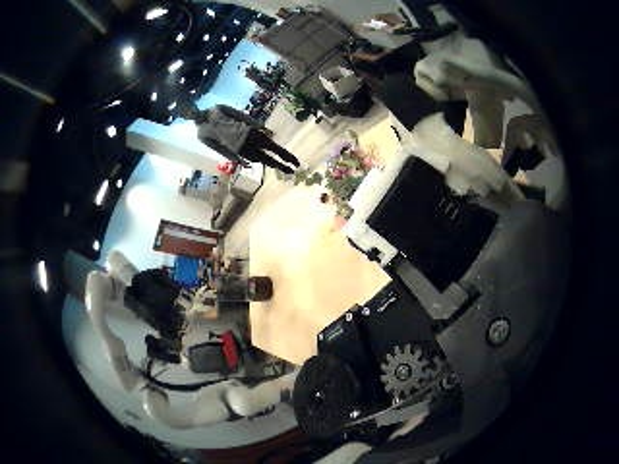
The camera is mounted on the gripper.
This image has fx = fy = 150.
### Identify whichever of the spot at (x=238, y=107) and the spot at (x=194, y=159) lies farther from the camera.
spot at (x=238, y=107)

### Given 0.2 metres, is the spot at (x=353, y=296) nearer the camera than that?
no

### What's the z-distance of the spot at (x=254, y=132) from the camera, in metres? Number only.
1.38

### Tell me the distance between the camera and the spot at (x=372, y=265). Answer in metres. Number only.
0.35

### The spot at (x=240, y=254) or the spot at (x=389, y=130): which one is nearer the camera?
spot at (x=389, y=130)

### What's the as-the-crow-flies distance from the spot at (x=194, y=159) to the spot at (x=254, y=132), in metres? Number only.
2.45

### How far is it from the spot at (x=353, y=296) over to the spot at (x=240, y=254), in metres? Number only.
2.96

